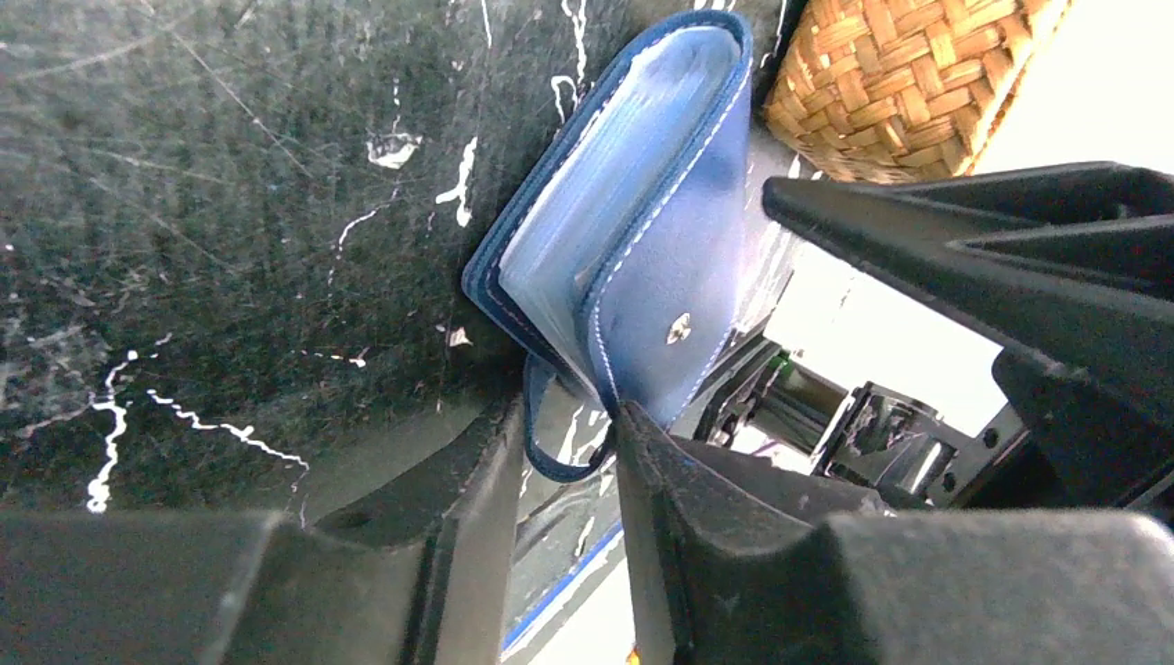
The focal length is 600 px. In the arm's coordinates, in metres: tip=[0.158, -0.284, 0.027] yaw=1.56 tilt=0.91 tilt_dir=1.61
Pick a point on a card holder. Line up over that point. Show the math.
Card holder: at (601, 273)
Where the gripper would land: (521, 380)
Offset right in the image ~ 0.000 m
Offset up in the image ~ 0.050 m
Image right, in the arm's axes = (cos(yaw), sin(yaw)) = (cos(1.56), sin(1.56)) = (0.011, 1.000)
Image up, in the arm's axes = (-sin(yaw), cos(yaw)) = (-1.000, 0.011)
Move = offset right * image right + offset up * image up = 0.000 * (0.011, 1.000) + 0.050 * (-1.000, 0.011) = (-0.050, 0.001) m
New position = tip + move = (0.158, -0.284) + (-0.050, 0.001) = (0.108, -0.283) m
Distance to move = sqrt((-0.050)**2 + 0.001**2) = 0.050 m
Already lined up (within 0.02 m)? 0.050 >= 0.02, so no
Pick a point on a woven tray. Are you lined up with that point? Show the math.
Woven tray: at (903, 68)
Where the gripper would land: (521, 380)
Offset right in the image ~ 0.124 m
Offset up in the image ~ 0.049 m
Image right, in the arm's axes = (cos(yaw), sin(yaw)) = (cos(1.56), sin(1.56)) = (0.011, 1.000)
Image up, in the arm's axes = (-sin(yaw), cos(yaw)) = (-1.000, 0.011)
Move = offset right * image right + offset up * image up = 0.124 * (0.011, 1.000) + 0.049 * (-1.000, 0.011) = (-0.048, 0.125) m
New position = tip + move = (0.158, -0.284) + (-0.048, 0.125) = (0.110, -0.159) m
Distance to move = sqrt((-0.048)**2 + 0.125**2) = 0.134 m
Lined up (within 0.02 m)? 0.134 >= 0.02, so no
